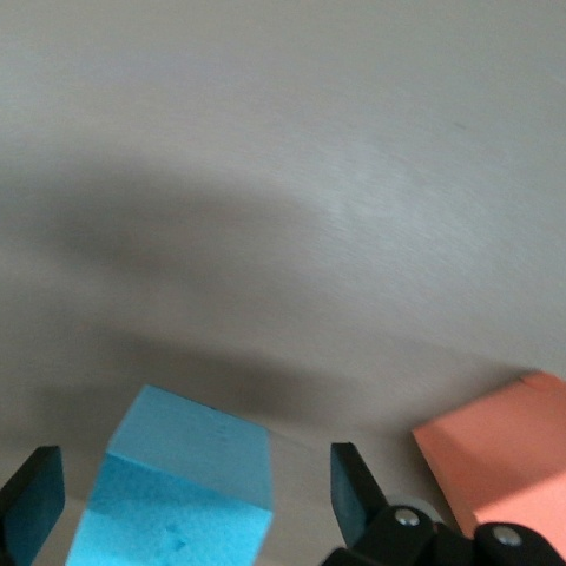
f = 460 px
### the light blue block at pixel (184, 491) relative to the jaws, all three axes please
3 millimeters to the left, 2 millimeters down, 22 millimeters back

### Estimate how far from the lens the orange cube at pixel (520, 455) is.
156 millimeters

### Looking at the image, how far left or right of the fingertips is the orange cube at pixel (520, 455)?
112 millimeters to the right

